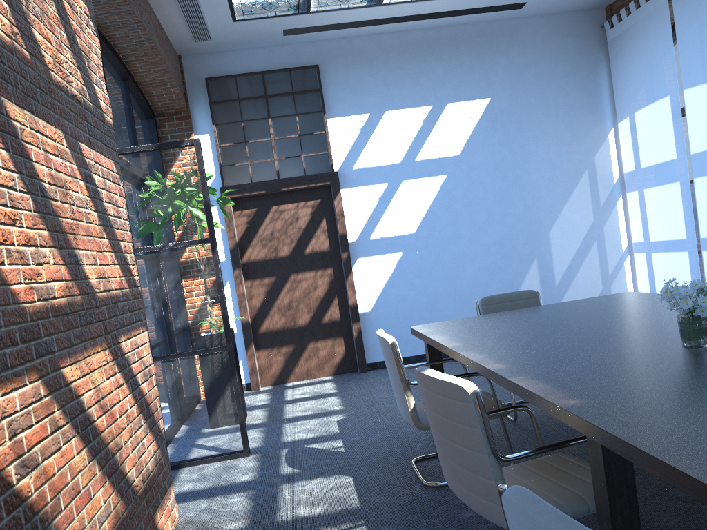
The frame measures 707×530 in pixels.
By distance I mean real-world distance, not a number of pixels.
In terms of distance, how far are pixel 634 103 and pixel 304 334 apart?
15.6 feet

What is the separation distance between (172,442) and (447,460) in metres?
2.89

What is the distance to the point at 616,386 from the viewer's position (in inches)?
86.4

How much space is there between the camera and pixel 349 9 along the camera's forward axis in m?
6.49

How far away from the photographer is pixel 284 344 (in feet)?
24.4

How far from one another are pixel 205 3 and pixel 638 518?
569cm

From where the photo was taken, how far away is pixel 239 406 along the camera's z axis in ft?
15.4

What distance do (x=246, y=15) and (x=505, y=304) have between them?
3.96 m

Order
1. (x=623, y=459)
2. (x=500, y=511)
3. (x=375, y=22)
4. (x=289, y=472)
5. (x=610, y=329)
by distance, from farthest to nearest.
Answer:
(x=375, y=22) → (x=289, y=472) → (x=610, y=329) → (x=500, y=511) → (x=623, y=459)

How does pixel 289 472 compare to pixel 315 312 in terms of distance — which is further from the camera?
pixel 315 312

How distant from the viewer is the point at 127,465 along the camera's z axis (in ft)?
9.45

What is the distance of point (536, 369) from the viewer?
265 centimetres

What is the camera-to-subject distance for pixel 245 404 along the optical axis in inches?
239

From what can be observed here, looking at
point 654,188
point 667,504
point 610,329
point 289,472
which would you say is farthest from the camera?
point 654,188

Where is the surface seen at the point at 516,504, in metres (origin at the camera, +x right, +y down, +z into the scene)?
(0.30, 0.40, 1.13)

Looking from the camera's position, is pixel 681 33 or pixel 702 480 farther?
pixel 681 33

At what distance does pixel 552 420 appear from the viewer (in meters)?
4.51

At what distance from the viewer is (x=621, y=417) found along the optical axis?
1848 millimetres

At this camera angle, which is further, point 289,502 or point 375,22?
point 375,22

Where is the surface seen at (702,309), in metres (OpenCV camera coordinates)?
(1.47, 0.08, 2.57)

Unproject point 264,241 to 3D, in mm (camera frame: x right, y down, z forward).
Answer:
(-1066, -580, 7350)

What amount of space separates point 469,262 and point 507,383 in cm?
511

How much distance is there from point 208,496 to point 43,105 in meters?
2.60
